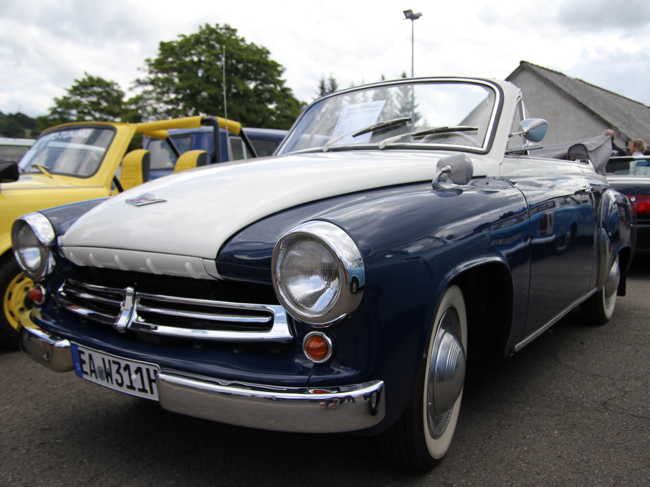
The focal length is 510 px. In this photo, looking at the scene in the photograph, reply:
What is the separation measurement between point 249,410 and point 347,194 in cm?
88

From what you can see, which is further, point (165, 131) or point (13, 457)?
point (165, 131)

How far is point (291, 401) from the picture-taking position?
1.36m

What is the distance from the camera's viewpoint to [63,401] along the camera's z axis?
8.03 ft

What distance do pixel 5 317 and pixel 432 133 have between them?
272 centimetres

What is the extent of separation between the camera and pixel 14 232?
2.28 m

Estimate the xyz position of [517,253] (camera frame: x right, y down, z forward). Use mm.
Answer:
(755, 39, 2012)

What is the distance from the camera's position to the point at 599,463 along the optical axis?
184 centimetres

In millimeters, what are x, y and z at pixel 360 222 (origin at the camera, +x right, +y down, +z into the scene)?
(104, -62, 1498)

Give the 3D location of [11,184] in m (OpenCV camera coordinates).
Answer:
(-2.09, -0.39, 3.42)

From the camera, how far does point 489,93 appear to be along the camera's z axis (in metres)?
2.76

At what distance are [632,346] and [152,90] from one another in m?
27.1

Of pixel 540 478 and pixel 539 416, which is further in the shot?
pixel 539 416

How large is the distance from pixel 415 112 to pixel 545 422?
1.69 metres

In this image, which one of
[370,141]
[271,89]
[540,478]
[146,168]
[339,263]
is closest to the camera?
[339,263]

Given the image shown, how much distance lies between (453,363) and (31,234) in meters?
1.83

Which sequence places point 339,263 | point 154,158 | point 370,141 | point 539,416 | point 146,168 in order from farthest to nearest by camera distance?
1. point 154,158
2. point 146,168
3. point 370,141
4. point 539,416
5. point 339,263

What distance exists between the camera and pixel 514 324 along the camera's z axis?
2049 millimetres

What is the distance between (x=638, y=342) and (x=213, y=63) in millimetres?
22253

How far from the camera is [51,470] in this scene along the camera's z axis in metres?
1.82

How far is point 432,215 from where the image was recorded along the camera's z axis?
65.5 inches

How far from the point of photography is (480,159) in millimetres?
2418

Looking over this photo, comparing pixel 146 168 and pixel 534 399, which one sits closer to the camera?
pixel 534 399
